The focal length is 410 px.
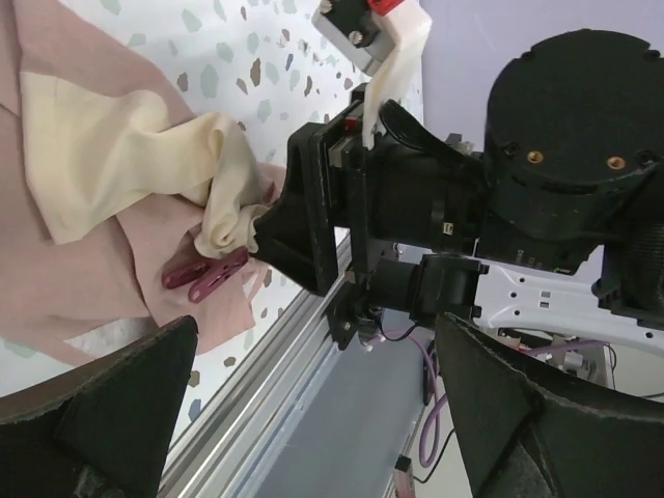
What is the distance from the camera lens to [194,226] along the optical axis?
0.770 feet

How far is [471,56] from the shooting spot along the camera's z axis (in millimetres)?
608

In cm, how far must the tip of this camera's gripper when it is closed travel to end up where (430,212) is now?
9.0

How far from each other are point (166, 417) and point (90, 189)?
4.71 inches

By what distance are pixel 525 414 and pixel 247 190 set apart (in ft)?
0.68

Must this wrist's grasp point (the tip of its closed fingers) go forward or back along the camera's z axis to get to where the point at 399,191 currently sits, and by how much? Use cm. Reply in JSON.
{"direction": "forward", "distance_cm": 6.0}

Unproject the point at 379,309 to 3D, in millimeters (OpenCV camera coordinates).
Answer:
(52, 74, 525)

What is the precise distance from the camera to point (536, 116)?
13.2 cm

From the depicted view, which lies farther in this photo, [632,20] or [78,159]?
[632,20]

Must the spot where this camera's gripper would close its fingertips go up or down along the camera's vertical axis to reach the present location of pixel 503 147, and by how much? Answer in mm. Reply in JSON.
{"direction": "up", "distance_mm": 59}

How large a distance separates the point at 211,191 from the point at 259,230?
0.04 metres

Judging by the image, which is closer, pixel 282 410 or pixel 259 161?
pixel 259 161

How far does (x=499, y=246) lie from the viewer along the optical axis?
0.20m

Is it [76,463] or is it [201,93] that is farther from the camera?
[201,93]

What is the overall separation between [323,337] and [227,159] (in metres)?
0.27

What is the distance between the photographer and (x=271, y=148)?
329mm

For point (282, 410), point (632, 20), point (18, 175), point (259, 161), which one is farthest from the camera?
point (632, 20)

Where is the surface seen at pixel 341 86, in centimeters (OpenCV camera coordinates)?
(0.3, -17.2, 41.9)

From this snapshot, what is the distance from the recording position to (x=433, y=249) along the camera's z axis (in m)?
0.22

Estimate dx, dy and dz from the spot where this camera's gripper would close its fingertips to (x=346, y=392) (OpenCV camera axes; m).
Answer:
(0.018, 0.158, 0.377)

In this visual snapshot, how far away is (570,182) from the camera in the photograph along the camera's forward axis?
0.13m

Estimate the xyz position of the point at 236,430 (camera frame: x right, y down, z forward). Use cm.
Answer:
(-8.6, 14.8, 33.5)

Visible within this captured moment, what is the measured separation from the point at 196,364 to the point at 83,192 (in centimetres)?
15.0

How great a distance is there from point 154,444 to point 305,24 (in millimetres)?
345

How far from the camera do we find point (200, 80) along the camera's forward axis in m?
0.26

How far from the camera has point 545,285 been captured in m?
0.41

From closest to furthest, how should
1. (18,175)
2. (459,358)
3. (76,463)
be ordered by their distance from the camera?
(76,463)
(459,358)
(18,175)
